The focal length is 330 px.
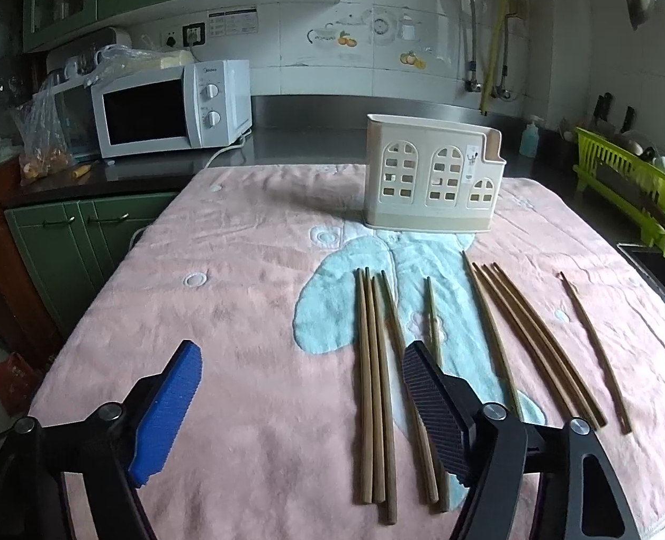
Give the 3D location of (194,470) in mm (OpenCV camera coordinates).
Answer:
(-84, 129, 165)

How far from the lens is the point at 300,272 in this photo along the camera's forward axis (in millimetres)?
344

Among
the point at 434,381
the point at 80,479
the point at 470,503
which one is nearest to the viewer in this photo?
the point at 470,503

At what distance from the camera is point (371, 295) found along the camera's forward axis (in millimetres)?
318

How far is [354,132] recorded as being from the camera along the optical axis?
103.4 cm

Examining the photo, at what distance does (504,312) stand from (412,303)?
102mm

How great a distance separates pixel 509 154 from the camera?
985mm

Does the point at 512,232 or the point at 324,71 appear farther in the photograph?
the point at 324,71

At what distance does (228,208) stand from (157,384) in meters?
0.42

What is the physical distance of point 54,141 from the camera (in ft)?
2.29

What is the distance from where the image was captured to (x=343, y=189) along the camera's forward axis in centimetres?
54.2

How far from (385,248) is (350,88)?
2.939 feet

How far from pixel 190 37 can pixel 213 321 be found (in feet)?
3.70

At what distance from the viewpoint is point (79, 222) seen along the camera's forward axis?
69.7 centimetres

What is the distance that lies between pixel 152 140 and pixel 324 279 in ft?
2.47

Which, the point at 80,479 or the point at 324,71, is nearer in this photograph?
the point at 80,479

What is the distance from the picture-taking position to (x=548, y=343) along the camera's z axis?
260mm

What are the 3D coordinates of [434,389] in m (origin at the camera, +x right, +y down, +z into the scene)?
(0.030, 0.035, 0.088)

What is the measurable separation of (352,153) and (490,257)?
50.8 cm

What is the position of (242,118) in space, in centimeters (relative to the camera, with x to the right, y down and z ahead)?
(-26.8, -46.3, 89.6)

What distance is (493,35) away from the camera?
88.0 centimetres

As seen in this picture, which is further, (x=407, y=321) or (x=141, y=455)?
(x=407, y=321)

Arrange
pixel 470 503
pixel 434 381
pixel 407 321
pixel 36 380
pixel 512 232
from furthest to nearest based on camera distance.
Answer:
pixel 36 380 → pixel 512 232 → pixel 407 321 → pixel 434 381 → pixel 470 503
